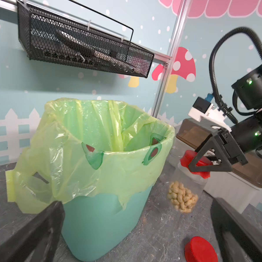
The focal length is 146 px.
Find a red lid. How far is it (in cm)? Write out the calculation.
Location: (199, 249)
Edges: (184, 249), (214, 249)
Size in pixels = 214 − 184 = 30 px
True size ≈ 6.9 cm
Distance = focal length × true size / size in pixels = 146 × 6.9 / 30 = 33.6 cm
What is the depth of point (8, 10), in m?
0.371
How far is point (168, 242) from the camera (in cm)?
36.8
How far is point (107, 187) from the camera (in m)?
0.202
